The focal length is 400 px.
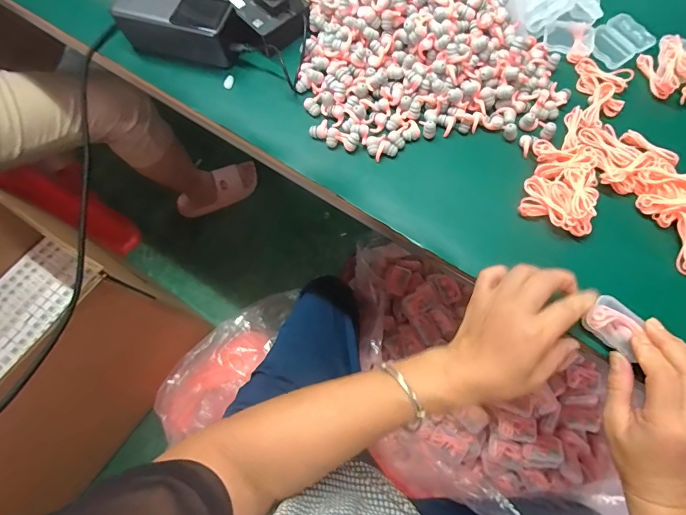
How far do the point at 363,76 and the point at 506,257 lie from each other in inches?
9.61

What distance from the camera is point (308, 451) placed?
1.027 ft

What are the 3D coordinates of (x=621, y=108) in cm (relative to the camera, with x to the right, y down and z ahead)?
(30.5, -16.3, 40.6)

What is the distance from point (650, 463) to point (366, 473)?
25.3 centimetres

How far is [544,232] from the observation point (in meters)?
0.371

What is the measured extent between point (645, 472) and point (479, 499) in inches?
9.11

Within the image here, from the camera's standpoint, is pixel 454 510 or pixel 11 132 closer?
pixel 454 510

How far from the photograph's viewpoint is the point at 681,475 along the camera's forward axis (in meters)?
0.286

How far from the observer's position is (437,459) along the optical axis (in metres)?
0.630

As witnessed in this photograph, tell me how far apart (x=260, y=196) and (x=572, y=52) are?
85.6 cm

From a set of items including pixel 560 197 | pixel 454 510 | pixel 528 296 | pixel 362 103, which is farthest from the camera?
pixel 454 510

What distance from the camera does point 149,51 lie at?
449 millimetres

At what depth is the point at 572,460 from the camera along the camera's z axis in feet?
1.956

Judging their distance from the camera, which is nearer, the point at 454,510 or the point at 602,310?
the point at 602,310

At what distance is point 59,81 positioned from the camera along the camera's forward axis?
26.44 inches

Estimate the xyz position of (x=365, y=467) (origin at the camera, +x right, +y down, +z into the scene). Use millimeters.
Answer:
(25, 222, 429)

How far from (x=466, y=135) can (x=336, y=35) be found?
18.1cm

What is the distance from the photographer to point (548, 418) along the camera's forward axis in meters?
0.604

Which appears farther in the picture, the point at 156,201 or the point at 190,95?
the point at 156,201

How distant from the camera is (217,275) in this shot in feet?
3.590

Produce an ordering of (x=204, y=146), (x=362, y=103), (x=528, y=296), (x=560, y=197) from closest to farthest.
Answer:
(x=528, y=296), (x=560, y=197), (x=362, y=103), (x=204, y=146)

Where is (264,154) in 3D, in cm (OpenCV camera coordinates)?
(-8.0, -10.7, 41.0)

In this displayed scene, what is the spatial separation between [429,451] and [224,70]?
0.610 metres
